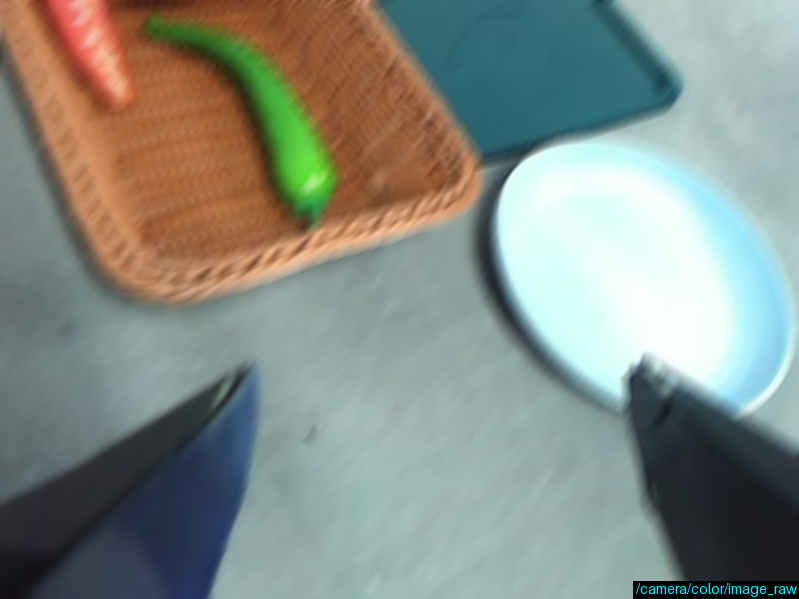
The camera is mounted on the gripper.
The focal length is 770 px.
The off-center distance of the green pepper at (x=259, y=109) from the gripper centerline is 100 millimetres left.
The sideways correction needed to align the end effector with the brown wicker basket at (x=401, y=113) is 25 millimetres left.
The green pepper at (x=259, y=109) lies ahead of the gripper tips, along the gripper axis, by 300 millimetres.
